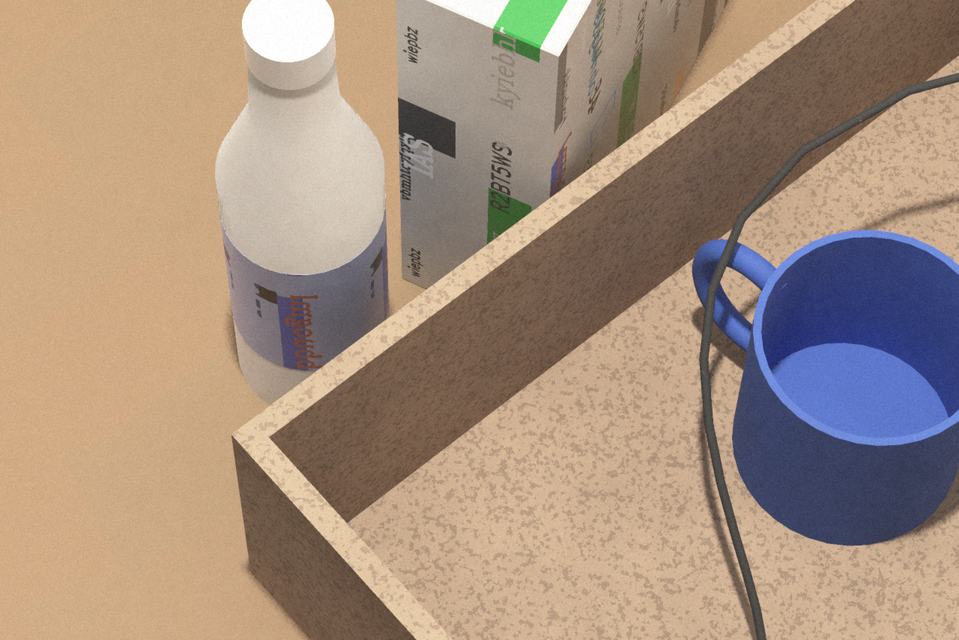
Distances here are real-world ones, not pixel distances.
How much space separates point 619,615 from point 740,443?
81 mm

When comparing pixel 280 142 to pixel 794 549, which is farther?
pixel 794 549

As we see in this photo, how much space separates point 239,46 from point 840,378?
0.29m

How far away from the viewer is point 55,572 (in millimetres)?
1140

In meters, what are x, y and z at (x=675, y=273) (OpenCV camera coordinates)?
(0.078, -0.018, 1.200)

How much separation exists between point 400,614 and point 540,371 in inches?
7.65

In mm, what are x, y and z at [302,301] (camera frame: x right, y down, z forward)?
(-64, -7, 1088)

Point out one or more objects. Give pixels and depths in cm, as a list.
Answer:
- mug (850, 372): 117.5 cm

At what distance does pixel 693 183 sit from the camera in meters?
1.14

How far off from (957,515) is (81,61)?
40.5 centimetres

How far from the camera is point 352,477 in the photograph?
1.12 metres

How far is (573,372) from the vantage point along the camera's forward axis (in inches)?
46.41

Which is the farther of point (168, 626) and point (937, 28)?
point (937, 28)

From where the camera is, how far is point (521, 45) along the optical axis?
1.01 meters

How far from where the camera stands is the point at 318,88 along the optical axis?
99.6 centimetres

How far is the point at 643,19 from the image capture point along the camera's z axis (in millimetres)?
1114

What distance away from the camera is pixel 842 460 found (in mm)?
1082

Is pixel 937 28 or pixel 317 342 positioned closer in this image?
pixel 317 342
